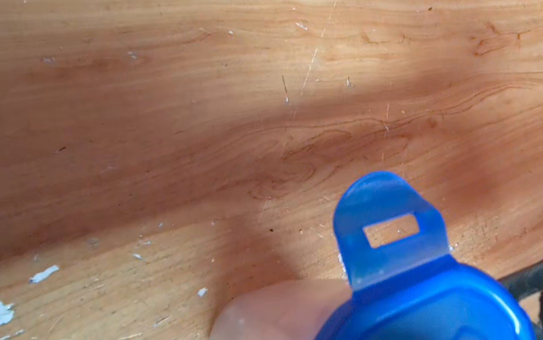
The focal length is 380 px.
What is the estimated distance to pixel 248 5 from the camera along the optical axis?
0.833 feet

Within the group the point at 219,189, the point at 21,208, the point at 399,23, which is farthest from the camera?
the point at 399,23

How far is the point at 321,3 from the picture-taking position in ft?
0.893

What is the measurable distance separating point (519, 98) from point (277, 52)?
9.52 inches

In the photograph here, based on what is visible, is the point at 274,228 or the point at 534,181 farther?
the point at 534,181

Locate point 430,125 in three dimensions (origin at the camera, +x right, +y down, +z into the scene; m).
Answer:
(0.127, -0.034, 0.283)

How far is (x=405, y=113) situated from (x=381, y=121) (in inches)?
0.98

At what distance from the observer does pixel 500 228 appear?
0.285m

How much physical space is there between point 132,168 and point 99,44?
0.208 ft

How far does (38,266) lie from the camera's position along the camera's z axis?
7.72 inches

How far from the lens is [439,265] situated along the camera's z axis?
0.303 feet

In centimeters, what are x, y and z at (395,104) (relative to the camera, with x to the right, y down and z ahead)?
(9.4, -4.7, 27.6)

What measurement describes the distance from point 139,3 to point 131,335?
16.4 cm

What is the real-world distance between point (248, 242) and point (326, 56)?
131mm

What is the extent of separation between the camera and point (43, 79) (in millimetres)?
212

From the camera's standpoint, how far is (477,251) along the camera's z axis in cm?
27.3

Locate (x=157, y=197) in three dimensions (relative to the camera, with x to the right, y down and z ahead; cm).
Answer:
(-5.6, 1.3, 21.5)

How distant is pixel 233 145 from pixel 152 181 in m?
0.047

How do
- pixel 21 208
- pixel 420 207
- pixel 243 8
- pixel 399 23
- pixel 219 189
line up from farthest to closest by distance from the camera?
pixel 399 23, pixel 243 8, pixel 219 189, pixel 21 208, pixel 420 207

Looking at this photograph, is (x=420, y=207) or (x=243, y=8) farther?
(x=243, y=8)

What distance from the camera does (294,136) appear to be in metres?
0.245

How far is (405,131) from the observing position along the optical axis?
274 millimetres

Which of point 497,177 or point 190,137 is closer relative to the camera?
point 190,137
